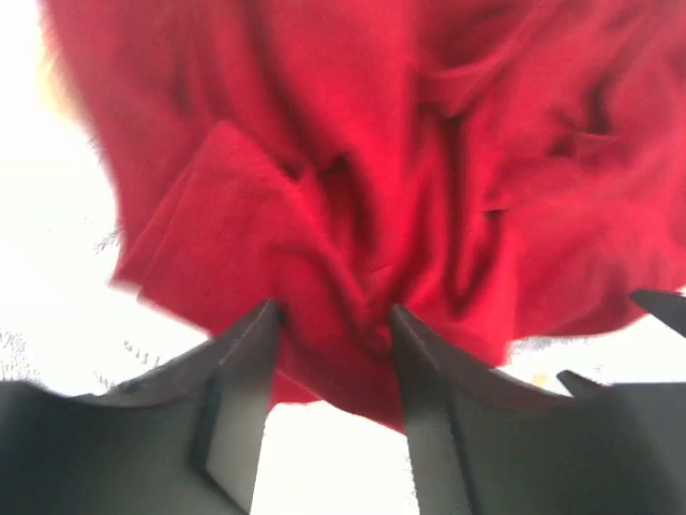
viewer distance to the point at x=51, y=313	176 millimeters
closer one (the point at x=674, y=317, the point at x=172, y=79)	the point at x=172, y=79
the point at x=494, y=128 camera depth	179 millimeters
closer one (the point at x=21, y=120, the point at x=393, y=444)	the point at x=21, y=120
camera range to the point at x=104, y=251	176 millimeters
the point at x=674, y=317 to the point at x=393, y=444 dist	186 millimeters
